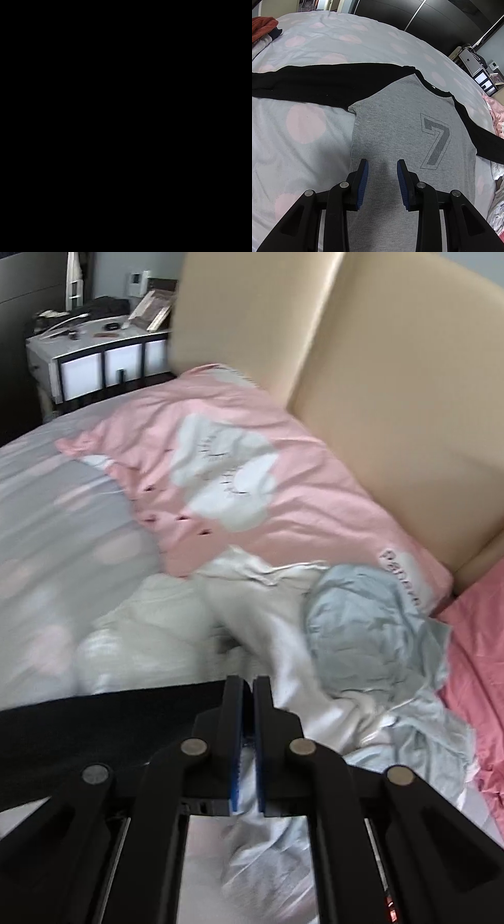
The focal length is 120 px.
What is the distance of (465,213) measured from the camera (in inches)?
1.75

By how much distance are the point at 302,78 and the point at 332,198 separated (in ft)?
0.651

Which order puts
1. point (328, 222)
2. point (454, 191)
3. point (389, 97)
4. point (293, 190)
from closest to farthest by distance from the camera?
1. point (328, 222)
2. point (454, 191)
3. point (293, 190)
4. point (389, 97)

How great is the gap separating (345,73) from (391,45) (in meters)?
0.274

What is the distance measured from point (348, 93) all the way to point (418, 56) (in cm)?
42.2

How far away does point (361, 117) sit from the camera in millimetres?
191

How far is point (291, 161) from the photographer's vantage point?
0.121 m

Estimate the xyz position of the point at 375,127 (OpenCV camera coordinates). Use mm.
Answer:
(-4, 2, 192)

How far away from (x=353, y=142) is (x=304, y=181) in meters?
0.089

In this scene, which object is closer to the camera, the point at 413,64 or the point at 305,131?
the point at 305,131

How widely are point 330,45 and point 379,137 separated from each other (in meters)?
0.256

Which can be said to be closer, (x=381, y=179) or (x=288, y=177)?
(x=288, y=177)

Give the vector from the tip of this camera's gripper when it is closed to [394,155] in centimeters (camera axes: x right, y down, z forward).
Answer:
(2.2, 0.4, 5.1)

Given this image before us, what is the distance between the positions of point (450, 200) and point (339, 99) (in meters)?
0.195

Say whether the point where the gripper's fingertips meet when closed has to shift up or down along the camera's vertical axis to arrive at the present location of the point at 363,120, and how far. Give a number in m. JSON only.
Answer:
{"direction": "up", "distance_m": 0.050}

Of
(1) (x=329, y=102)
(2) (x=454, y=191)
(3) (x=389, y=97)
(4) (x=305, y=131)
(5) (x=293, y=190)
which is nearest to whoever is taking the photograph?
(2) (x=454, y=191)

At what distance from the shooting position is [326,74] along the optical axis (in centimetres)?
19.6

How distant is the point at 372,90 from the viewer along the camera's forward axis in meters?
0.221

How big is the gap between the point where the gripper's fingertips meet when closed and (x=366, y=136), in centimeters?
6.1

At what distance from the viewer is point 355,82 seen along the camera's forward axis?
214 mm

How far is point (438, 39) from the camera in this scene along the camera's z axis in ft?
3.302

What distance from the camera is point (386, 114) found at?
21.0cm

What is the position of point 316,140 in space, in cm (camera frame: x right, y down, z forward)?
(-8.3, 1.9, 14.8)

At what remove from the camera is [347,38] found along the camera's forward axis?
277mm

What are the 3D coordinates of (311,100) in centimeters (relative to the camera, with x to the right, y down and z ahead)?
(-10.3, -4.1, 16.6)

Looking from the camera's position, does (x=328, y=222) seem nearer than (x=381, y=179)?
Yes

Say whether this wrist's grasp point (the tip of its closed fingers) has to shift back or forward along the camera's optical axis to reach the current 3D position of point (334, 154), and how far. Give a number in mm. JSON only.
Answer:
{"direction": "forward", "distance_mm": 24}
